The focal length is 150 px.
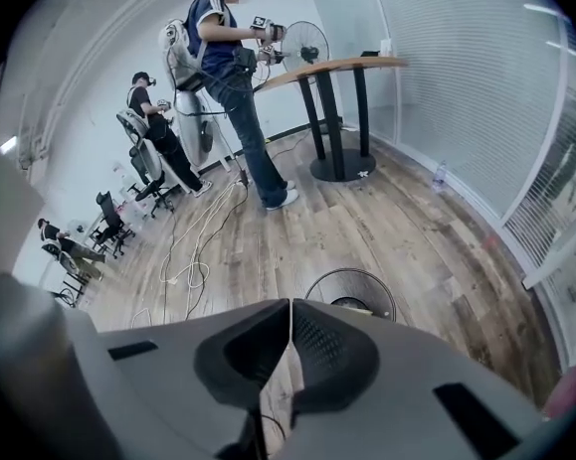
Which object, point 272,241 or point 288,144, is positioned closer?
point 272,241

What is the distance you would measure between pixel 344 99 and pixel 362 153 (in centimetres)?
121.3

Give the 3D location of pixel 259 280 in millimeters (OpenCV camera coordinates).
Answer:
(-148, 259, 742)

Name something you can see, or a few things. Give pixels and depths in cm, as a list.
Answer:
- bin (319, 281): 64.6 cm

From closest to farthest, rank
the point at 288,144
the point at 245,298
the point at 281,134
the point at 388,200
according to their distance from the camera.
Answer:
the point at 245,298
the point at 388,200
the point at 288,144
the point at 281,134

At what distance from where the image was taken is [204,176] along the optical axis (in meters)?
2.20

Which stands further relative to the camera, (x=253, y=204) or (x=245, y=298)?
(x=253, y=204)

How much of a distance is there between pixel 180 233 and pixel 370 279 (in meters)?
1.58

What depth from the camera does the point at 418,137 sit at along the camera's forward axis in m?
0.81

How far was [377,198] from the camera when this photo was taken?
836mm

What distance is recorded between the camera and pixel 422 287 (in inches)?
18.46

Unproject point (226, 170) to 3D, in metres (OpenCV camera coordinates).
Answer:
(-0.878, -0.841, 1.963)

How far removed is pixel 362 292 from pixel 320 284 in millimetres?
182

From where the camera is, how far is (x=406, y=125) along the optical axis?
0.86 metres

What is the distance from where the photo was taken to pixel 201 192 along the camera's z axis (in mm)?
1722

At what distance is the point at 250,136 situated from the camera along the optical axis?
0.69m

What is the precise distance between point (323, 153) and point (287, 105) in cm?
134.4

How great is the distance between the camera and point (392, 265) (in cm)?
57.4
